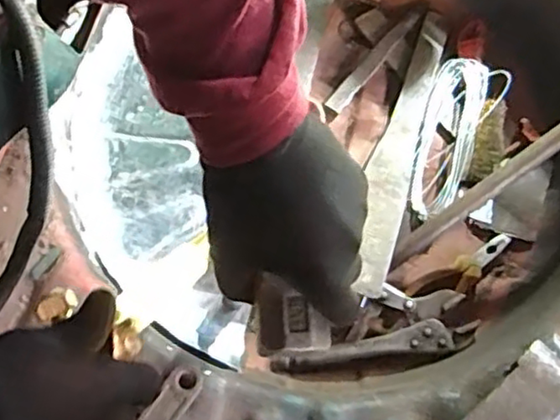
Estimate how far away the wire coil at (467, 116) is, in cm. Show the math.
Endpoints: (482, 63), (410, 211)
Actual span ≈ 20.3 cm
Apparent span = sqrt((482 - 410)^2 + (211 - 63)^2) = 165 px
Focal length ≈ 650 px
Depth = focal length * actual span / apparent span = 650 * 20.3 / 165 = 80.0 cm
